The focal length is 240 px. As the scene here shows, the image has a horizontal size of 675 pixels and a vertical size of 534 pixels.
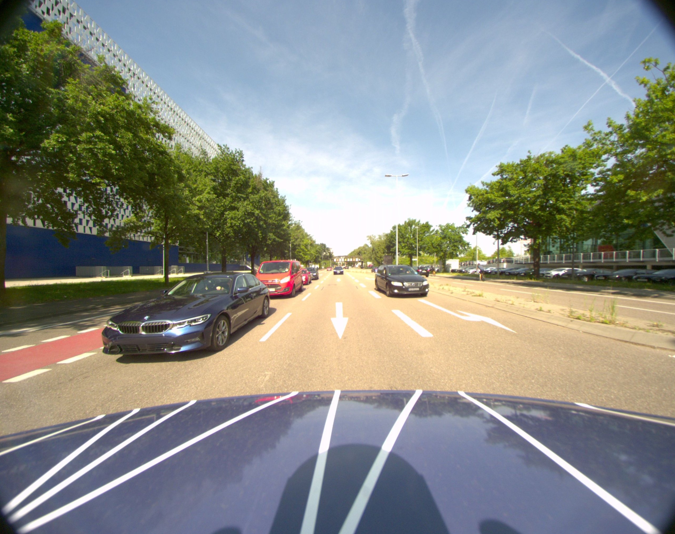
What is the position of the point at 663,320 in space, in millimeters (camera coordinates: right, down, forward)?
(9339, 1521, 6867)

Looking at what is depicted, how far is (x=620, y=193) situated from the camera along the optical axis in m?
12.7

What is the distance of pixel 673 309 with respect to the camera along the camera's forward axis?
29.2 ft

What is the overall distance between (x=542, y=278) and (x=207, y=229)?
31716 mm

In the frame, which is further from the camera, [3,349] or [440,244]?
[440,244]

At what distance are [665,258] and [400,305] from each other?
37399mm

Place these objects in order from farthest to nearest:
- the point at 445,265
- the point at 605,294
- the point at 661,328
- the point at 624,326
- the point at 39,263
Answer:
the point at 445,265, the point at 39,263, the point at 605,294, the point at 661,328, the point at 624,326

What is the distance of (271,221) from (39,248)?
23175mm

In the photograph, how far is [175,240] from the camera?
2068 cm

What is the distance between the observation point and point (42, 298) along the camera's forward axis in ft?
39.7

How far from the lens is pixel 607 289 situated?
1508 cm

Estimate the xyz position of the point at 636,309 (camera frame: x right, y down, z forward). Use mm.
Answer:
(10900, 1543, 8731)

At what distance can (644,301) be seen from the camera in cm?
1111

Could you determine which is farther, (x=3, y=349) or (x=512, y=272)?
(x=512, y=272)

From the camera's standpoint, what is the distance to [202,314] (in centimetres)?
429

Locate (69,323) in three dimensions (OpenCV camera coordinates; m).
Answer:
(-8.95, 1.90, 8.04)

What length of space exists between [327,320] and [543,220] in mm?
22770

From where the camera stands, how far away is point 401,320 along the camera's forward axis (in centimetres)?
704

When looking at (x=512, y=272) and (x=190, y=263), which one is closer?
(x=512, y=272)

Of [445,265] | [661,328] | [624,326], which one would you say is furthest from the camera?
[445,265]

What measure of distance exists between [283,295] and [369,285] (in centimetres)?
927

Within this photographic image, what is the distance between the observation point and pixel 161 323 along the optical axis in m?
3.92

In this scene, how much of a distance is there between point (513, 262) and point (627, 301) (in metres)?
52.2
